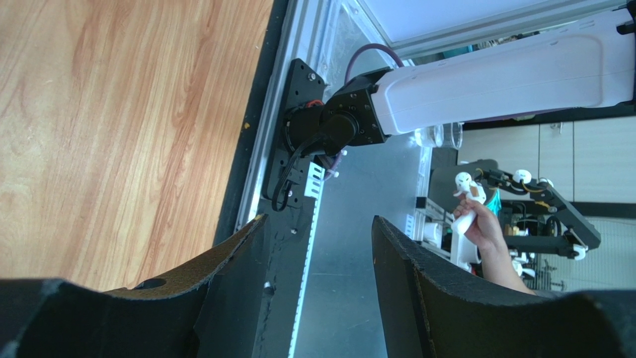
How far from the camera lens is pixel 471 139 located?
422.5cm

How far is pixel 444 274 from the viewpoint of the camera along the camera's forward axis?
84mm

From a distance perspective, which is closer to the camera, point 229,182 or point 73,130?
point 73,130

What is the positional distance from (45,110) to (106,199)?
0.078m

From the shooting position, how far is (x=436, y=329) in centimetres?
6.7

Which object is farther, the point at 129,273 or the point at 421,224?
the point at 421,224

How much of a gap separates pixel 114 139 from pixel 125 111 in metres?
0.027

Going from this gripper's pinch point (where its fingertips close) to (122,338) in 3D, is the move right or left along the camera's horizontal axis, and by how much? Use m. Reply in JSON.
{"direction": "left", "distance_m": 0.028}

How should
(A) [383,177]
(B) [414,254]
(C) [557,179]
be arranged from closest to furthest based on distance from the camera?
1. (B) [414,254]
2. (A) [383,177]
3. (C) [557,179]

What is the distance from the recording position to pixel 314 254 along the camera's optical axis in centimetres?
48.4

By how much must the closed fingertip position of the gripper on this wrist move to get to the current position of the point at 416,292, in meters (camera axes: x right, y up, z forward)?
(0.025, -0.009, -0.067)

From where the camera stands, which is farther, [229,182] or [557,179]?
[557,179]

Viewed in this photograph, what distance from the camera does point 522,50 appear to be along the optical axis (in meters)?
0.247

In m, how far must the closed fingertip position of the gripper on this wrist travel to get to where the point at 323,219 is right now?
0.354

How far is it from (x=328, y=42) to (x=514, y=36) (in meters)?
0.357

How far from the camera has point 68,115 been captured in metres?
0.246

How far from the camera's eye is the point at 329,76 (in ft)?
1.682

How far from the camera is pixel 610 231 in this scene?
314.8 cm

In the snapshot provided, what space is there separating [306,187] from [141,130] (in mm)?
231

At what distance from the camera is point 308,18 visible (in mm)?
472

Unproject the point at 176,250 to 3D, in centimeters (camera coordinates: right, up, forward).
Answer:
(-14.4, -6.8, 31.6)

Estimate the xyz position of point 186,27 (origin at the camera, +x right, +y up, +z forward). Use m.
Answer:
(-0.138, 0.156, 0.323)

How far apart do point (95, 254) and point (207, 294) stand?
253 millimetres

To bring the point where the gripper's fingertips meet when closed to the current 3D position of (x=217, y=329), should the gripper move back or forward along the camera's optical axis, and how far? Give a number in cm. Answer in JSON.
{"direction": "back", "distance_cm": 7.3}

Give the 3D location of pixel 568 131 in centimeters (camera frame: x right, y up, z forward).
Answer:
(279.0, 58.0, 361.7)

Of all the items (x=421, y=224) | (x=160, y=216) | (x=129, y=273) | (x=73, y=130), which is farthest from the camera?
(x=421, y=224)

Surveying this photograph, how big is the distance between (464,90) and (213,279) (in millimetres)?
274
